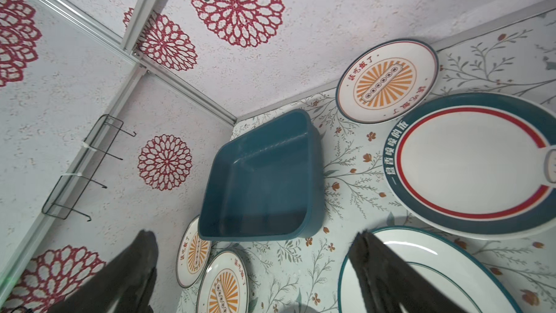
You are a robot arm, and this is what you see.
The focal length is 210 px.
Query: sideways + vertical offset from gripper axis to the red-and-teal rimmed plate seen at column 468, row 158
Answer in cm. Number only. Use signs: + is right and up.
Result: 27.4, -6.6
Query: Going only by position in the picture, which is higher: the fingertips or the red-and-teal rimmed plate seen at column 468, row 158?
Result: the red-and-teal rimmed plate seen at column 468, row 158
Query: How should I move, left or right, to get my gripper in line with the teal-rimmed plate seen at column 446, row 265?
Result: right
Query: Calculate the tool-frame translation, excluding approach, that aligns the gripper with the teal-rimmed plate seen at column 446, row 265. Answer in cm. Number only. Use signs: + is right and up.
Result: 22.2, -15.8
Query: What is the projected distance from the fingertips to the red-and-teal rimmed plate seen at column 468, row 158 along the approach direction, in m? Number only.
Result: 0.156
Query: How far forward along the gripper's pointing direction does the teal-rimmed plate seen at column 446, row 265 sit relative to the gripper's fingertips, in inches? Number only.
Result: 3.3
